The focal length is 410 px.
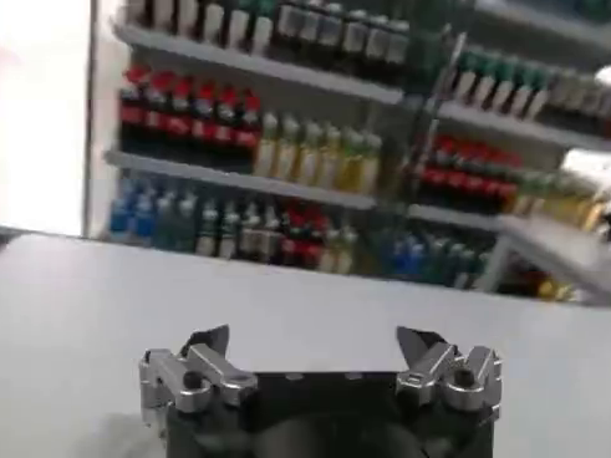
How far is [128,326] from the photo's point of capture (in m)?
0.427

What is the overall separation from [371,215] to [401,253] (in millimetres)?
194

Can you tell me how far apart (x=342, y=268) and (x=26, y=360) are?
47.33 inches

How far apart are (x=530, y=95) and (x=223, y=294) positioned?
4.579 ft

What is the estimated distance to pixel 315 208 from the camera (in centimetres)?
152.5

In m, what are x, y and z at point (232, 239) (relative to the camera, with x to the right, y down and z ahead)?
(-0.249, 0.036, 1.380)

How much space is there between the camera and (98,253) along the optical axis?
54.6 centimetres

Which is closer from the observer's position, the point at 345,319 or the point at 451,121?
the point at 345,319

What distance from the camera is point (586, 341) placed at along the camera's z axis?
655 mm

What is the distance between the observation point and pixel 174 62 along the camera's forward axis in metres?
1.445

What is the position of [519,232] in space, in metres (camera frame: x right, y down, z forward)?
(0.647, 0.010, 1.263)

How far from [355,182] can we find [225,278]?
0.909 meters

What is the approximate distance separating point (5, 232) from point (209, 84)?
126.9 cm

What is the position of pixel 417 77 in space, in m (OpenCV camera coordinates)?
(0.340, -0.460, 1.266)

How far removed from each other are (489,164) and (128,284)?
4.417 ft

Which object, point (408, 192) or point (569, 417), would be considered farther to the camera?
point (408, 192)

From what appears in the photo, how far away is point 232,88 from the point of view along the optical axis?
54.16 inches

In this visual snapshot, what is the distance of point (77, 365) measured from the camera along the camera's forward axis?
0.361 meters

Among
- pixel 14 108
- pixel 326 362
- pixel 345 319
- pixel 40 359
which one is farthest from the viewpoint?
pixel 14 108

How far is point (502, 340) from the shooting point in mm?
591

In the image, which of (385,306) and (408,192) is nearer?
(385,306)

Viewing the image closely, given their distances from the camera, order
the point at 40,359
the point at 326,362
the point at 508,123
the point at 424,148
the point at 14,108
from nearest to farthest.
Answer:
the point at 40,359 → the point at 326,362 → the point at 424,148 → the point at 508,123 → the point at 14,108

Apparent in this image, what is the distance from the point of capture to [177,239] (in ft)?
4.425
